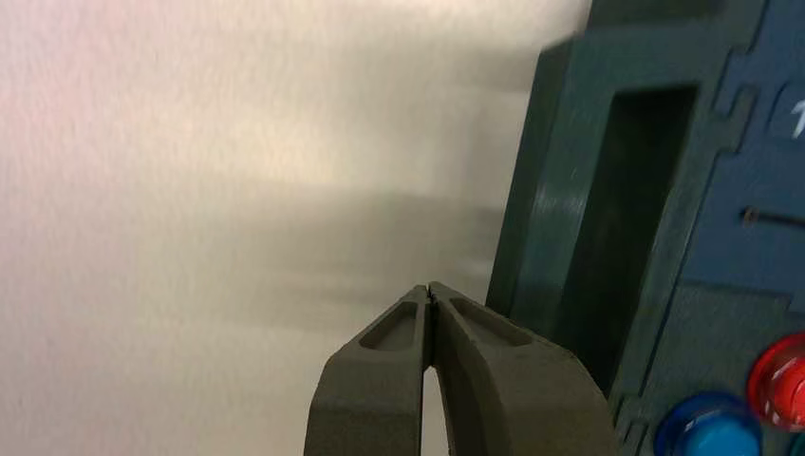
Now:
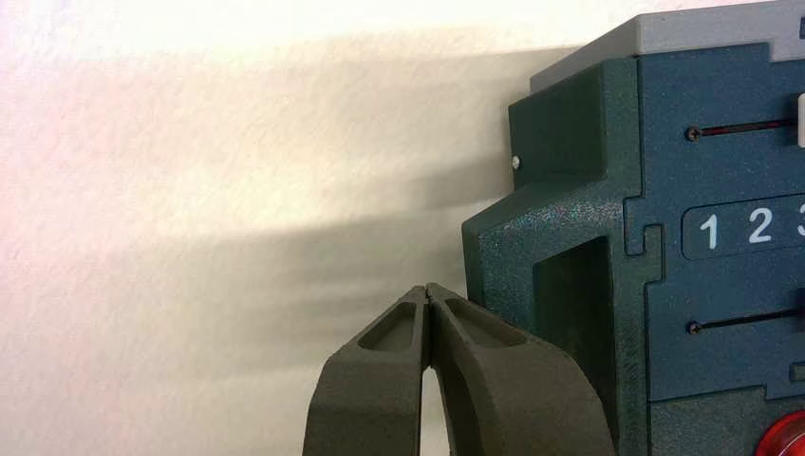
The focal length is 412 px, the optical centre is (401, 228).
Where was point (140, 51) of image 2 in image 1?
out of view
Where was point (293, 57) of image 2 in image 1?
out of view
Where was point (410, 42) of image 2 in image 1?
out of view
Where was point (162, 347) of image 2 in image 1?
[413, 48]
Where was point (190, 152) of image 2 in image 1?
out of view
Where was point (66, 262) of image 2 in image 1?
out of view
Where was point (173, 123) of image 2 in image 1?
out of view
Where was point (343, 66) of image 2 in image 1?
out of view
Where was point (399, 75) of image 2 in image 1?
out of view
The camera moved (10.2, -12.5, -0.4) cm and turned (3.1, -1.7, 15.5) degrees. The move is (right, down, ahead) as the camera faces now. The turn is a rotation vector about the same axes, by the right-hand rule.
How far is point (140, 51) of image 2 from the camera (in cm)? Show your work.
In image 1: out of view, so can't triangulate
Depth by eye ≈ 17.3 cm
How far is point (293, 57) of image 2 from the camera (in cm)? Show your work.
In image 1: out of view, so can't triangulate
Depth by eye ≈ 17.9 cm
